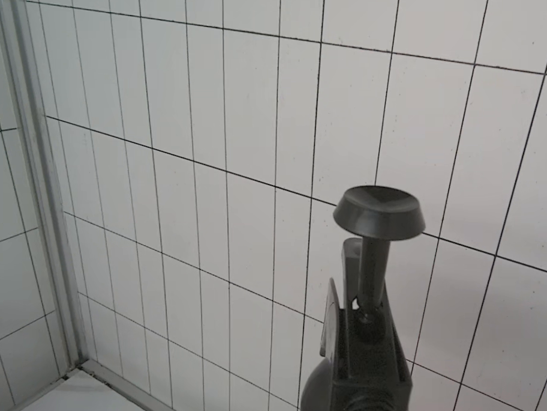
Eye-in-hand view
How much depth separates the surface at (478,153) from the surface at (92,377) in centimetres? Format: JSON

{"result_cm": 53.0}

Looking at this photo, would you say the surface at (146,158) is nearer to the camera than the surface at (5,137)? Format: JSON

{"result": true}

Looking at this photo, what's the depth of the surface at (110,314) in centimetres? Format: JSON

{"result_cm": 84.1}

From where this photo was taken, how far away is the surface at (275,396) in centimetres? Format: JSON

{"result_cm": 62.3}

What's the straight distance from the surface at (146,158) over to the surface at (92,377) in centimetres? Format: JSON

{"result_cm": 47.7}

